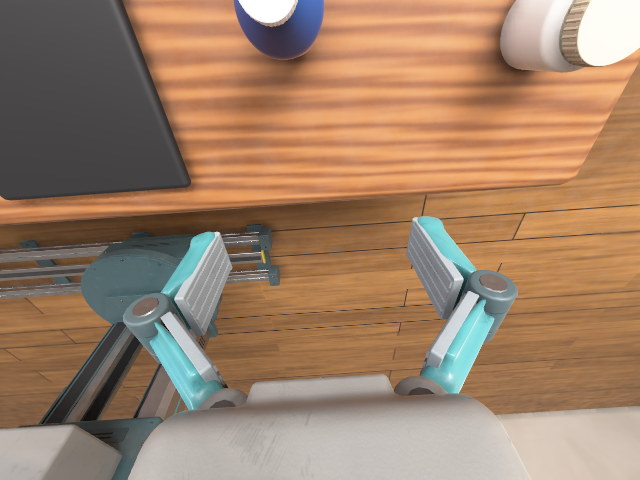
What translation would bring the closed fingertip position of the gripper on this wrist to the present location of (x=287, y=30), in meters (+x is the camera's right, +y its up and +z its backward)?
(-0.020, 0.140, -0.033)

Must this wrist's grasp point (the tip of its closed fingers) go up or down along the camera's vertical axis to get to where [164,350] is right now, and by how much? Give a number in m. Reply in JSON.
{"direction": "down", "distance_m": 0.035}

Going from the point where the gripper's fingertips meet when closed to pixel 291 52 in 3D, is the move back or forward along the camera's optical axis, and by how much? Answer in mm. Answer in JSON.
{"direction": "forward", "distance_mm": 59}

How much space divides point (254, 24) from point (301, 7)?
0.033 m

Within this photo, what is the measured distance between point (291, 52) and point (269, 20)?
0.066 meters

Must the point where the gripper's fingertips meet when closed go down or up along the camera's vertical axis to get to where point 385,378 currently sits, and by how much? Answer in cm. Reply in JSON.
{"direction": "down", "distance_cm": 3.0}

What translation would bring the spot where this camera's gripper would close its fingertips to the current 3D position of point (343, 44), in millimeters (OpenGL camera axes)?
(31, 243, -181)

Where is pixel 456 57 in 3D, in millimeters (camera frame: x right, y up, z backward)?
(175, 234, -329)

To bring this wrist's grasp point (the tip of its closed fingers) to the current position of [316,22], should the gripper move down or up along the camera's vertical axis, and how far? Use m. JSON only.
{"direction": "up", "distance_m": 0.158}

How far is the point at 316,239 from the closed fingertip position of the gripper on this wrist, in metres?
0.912

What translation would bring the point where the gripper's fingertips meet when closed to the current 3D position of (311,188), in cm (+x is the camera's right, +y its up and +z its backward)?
(-1.3, 8.8, -29.3)

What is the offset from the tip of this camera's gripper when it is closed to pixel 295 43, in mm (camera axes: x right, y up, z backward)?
(-16, 144, -50)

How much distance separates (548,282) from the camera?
1247 millimetres

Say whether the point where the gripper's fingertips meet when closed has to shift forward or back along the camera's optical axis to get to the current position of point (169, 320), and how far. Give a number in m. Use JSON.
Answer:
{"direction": "back", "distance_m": 0.050}

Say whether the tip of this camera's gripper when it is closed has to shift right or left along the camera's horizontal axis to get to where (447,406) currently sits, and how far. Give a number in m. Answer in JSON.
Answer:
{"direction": "right", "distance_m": 0.026}

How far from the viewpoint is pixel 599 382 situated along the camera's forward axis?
191.1cm

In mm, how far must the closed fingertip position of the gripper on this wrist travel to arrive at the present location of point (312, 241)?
918

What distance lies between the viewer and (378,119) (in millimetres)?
370

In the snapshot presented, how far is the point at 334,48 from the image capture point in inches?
12.58

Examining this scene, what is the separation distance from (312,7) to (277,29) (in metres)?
0.031
